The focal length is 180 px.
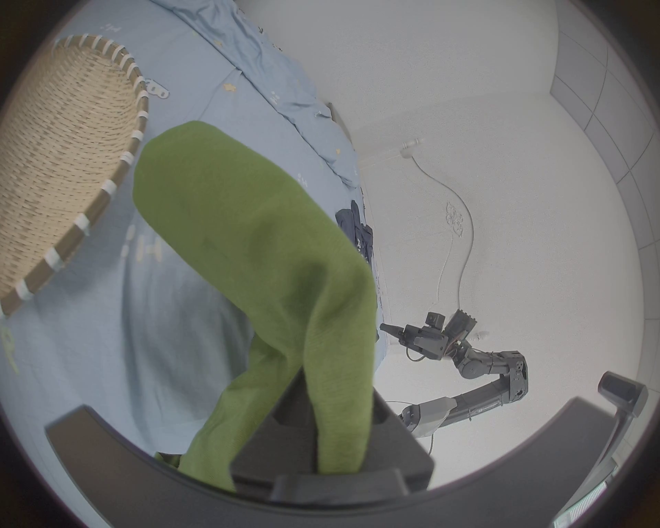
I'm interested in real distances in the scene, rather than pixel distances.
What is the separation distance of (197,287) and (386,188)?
127.2 cm

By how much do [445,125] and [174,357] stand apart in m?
1.862

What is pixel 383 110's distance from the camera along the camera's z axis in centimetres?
130.9

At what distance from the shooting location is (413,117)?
3.875ft

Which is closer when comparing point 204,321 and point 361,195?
point 204,321

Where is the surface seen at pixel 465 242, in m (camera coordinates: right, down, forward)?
(0.788, -0.127, 0.884)

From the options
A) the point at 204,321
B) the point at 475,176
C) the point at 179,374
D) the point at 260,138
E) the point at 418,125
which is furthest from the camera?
the point at 418,125

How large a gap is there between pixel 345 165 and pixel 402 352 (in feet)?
3.507

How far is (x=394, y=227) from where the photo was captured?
3.618 ft

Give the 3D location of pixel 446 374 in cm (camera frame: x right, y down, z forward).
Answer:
(66.6, 62.8, 80.4)

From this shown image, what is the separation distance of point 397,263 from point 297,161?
82.8 cm

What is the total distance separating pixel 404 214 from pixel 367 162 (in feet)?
1.834

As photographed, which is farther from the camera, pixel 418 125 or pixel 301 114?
pixel 418 125

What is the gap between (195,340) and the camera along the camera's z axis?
16.2 centimetres

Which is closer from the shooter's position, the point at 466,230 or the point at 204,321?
the point at 204,321

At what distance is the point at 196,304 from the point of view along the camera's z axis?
0.572 feet

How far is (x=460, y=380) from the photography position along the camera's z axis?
765 mm

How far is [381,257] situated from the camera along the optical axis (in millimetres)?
1112

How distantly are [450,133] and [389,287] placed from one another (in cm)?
127.4

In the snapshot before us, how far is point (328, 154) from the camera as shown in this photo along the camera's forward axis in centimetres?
67.1

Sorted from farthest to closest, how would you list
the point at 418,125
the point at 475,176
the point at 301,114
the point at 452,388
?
the point at 418,125, the point at 475,176, the point at 452,388, the point at 301,114

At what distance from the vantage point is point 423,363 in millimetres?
884

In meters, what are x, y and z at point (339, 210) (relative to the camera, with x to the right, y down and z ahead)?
(0.037, -0.214, 0.690)
